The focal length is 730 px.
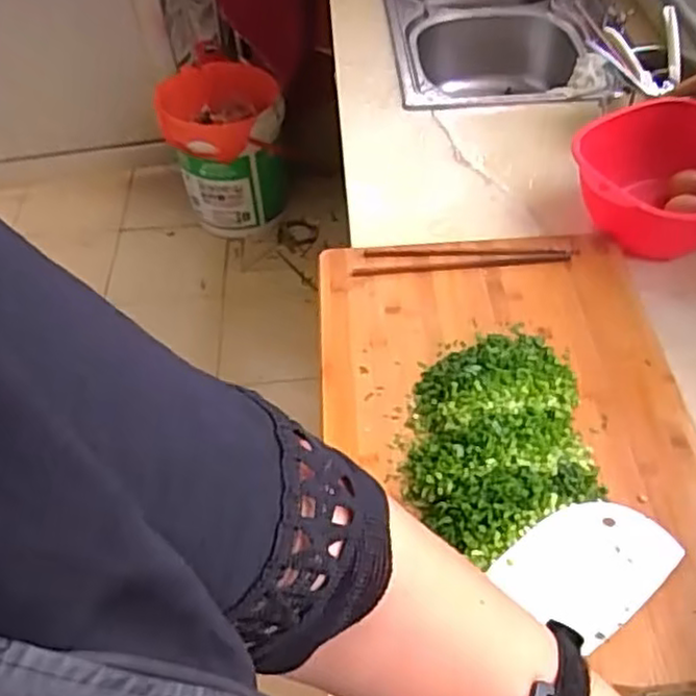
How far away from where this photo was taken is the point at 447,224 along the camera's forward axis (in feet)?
3.061

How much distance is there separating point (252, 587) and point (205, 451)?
52 mm

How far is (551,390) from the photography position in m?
0.651

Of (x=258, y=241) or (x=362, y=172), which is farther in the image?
(x=258, y=241)

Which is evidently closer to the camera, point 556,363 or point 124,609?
point 124,609

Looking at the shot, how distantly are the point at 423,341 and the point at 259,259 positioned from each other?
133.6 cm

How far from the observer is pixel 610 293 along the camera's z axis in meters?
0.775

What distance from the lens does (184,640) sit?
0.226 metres

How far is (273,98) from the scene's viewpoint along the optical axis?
182.9 centimetres

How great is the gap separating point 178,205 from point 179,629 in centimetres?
206.1

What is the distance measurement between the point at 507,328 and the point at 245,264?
1.387 m

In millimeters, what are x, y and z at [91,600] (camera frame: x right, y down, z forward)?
(-61, 60, 184)

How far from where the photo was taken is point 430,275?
79.1 centimetres

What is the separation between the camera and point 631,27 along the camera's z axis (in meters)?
1.107

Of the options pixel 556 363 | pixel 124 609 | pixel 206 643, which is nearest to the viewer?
pixel 124 609

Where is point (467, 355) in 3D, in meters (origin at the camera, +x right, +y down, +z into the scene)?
(0.114, 0.007, 0.687)

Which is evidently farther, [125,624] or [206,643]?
[206,643]

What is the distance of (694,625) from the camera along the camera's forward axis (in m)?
0.531

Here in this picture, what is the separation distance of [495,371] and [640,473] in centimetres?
15.4

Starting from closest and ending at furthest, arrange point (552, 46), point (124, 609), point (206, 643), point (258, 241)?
point (124, 609)
point (206, 643)
point (552, 46)
point (258, 241)

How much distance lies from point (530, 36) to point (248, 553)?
1.255 meters

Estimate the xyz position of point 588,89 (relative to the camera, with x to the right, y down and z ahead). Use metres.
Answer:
(0.364, -0.392, 1.068)

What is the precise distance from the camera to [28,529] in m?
0.169
